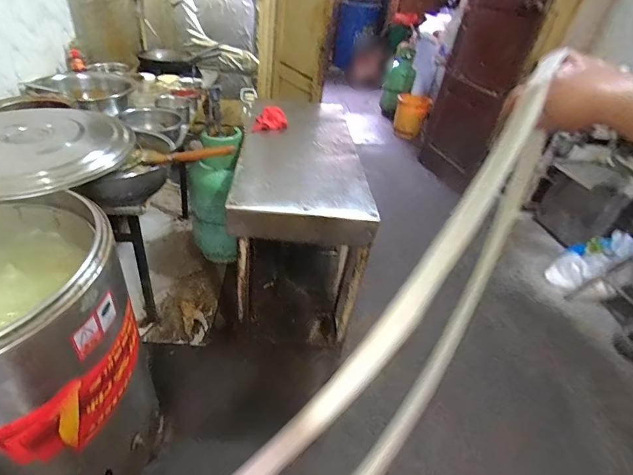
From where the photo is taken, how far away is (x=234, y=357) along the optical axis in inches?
57.72

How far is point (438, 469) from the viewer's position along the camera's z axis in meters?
1.218

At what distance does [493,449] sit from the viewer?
136.6cm

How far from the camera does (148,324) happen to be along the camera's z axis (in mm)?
1472

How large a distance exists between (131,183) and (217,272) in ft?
2.922

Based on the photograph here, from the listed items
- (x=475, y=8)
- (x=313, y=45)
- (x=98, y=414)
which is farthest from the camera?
(x=475, y=8)

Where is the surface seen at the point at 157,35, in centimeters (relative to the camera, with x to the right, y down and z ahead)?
(-107.7, -136.2, 238.5)

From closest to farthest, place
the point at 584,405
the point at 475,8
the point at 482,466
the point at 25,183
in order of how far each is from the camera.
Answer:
the point at 25,183 → the point at 482,466 → the point at 584,405 → the point at 475,8

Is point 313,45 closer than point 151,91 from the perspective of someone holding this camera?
No

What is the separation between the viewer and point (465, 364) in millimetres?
1568

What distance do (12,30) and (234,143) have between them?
0.857 metres

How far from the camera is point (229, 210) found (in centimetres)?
107.1

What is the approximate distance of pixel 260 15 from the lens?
2.437 m

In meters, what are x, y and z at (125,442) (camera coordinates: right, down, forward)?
(-0.446, 0.475, 0.815)

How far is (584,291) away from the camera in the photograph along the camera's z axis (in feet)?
6.216

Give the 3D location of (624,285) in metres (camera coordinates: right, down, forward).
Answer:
(1.334, 0.212, 1.775)

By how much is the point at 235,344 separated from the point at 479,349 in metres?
0.998

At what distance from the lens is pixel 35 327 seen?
502 mm

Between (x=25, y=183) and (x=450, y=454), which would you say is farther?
(x=450, y=454)

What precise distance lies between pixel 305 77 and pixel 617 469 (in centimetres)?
238.0

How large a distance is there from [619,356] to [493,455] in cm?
81.4

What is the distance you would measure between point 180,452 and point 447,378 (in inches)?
40.53

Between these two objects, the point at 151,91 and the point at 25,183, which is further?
the point at 151,91
